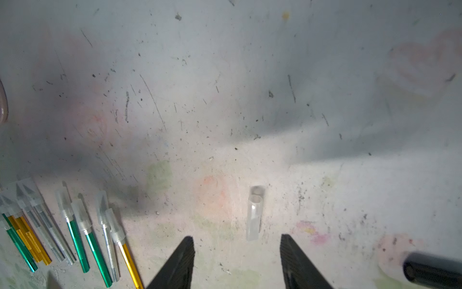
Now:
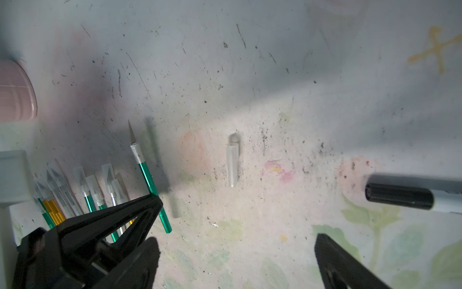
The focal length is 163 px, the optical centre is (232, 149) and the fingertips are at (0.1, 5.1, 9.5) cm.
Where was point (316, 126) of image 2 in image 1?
[362, 197]
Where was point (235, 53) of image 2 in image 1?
[281, 106]
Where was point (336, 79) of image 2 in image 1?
[394, 155]
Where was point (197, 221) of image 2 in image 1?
[207, 265]
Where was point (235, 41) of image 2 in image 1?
[283, 92]
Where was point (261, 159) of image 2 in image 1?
[293, 218]
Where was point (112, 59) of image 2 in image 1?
[119, 78]
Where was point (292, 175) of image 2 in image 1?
[326, 239]
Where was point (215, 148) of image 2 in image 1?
[241, 198]
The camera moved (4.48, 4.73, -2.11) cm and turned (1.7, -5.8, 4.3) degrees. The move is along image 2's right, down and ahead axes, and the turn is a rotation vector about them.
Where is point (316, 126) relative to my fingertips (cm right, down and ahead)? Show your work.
Match in image 1: (362, 197)
Lens distortion: small
With the camera's turn undone = (362, 197) rotated by (-1.7, 5.8, -4.3) degrees = (397, 196)
Parallax in x = 397 - 316 = 81 px
Pixels from centre = 397 - 232 = 165 px
Depth = (focal length · move right - pixels from centre · move ahead) / parallax = (163 · 4.48 - 165 · (-2.11)) / 81 = (730.24 - (-348.15)) / 81 = 1078.39 / 81 = 13.3 cm
Right of the camera = (x - centre x) · depth / focal length = (316 - 232) · 13.3 / 163 = 6.9 cm
Down from the camera = (y - centre y) · depth / focal length = (126 - 149) · 13.3 / 163 = -1.9 cm
Offset = (right, down, depth) - fingertips = (6.9, -1.9, 13.3) - (0.1, 5.1, 9.5) = (6.8, -7.0, 3.8) cm
Between the fingers? no
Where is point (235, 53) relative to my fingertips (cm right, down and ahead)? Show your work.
Match in image 1: (281, 106)
Lens distortion: small
With the camera's turn undone = (281, 106) rotated by (-1.7, 5.8, -4.3) degrees = (296, 105)
Parallax in x = 296 - 235 = 61 px
Pixels from centre = 296 - 232 = 64 px
Depth = (focal length · move right - pixels from centre · move ahead) / parallax = (163 · 4.48 - 64 · (-2.11)) / 61 = (730.24 - (-135.04)) / 61 = 865.28 / 61 = 14.2 cm
Right of the camera ≈ 0.2 cm
Down from the camera ≈ -7.8 cm
Offset = (right, down, depth) - fingertips = (0.2, -7.8, 14.2) - (0.1, 5.1, 9.5) = (0.1, -12.9, 4.7) cm
Between the fingers? no
